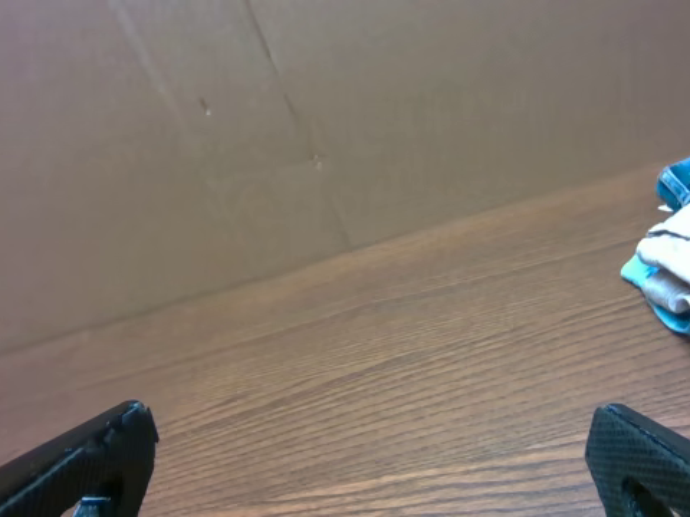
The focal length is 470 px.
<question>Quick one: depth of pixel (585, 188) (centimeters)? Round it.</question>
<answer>About 55 centimeters.</answer>
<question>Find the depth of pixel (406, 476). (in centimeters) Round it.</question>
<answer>About 30 centimeters.</answer>
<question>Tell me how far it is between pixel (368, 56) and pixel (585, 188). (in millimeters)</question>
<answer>About 305 millimeters.</answer>
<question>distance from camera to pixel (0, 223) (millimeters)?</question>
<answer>About 687 millimeters.</answer>
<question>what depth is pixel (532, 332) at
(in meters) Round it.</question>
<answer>About 0.37 meters.</answer>
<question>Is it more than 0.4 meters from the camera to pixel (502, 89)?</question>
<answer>Yes.</answer>
